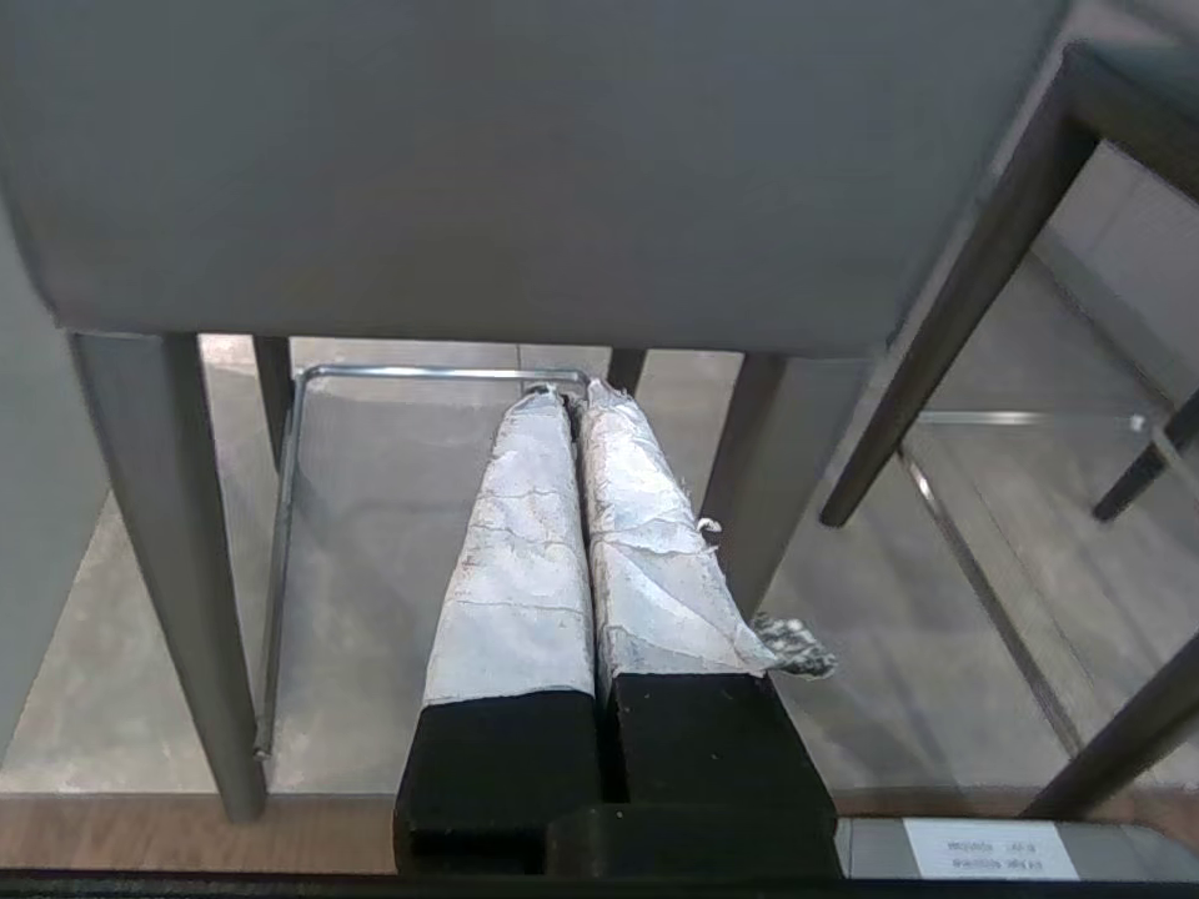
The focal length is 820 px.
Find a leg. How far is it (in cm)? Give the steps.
Pixel: (791, 403)
Edge pixels: (717, 450), (812, 491)
Apparent size = sqrt((812 - 717)**2 + (491 - 450)**2) = 103 px
Real size ~ 5.5 cm
Distance = focal length * real size / apparent size = 820 * 5.5 / 103 = 43.8 cm
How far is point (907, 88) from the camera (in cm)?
28.1
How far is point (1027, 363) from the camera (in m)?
1.328
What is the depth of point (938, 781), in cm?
80.3
